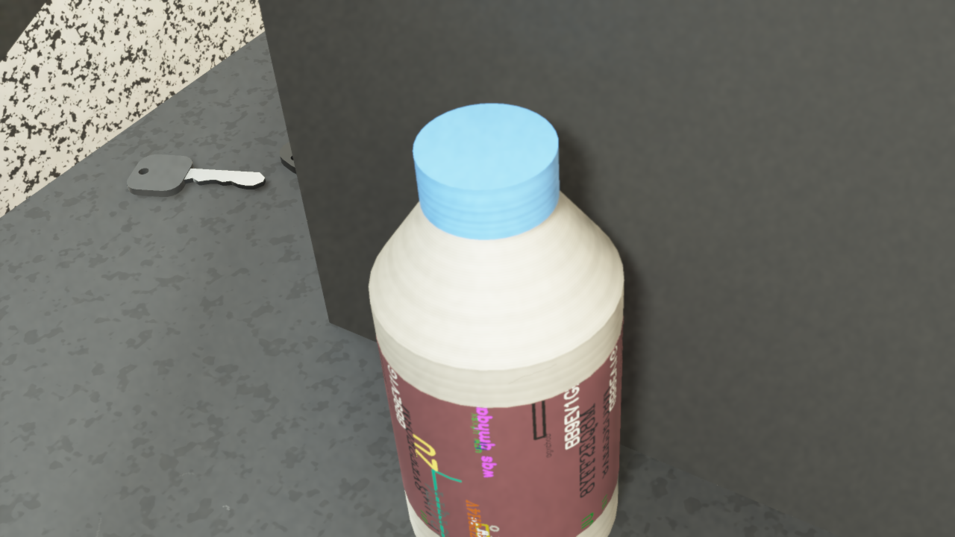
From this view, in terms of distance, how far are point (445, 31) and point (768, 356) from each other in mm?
109

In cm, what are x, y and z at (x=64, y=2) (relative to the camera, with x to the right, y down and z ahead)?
(-30.7, -19.8, 83.5)

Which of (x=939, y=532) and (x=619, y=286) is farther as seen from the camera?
(x=939, y=532)

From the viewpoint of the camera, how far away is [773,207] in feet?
0.791

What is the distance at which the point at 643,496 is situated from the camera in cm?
31.0

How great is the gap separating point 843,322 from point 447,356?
0.293 feet

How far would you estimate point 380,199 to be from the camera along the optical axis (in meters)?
0.313

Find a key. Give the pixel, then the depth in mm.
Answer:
(181, 172), 430 mm

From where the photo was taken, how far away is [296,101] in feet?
1.006

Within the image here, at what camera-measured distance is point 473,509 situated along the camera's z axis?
0.886ft

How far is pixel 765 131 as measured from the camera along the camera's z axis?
0.755 ft

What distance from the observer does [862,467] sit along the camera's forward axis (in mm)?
276

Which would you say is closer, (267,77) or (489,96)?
(489,96)

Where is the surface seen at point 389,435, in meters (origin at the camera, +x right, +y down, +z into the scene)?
(-0.026, 0.049, 0.332)

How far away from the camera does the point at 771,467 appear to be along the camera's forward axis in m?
0.294

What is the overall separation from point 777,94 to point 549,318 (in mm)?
64

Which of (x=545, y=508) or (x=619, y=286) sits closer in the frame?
(x=619, y=286)

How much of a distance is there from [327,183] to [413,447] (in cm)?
9.0
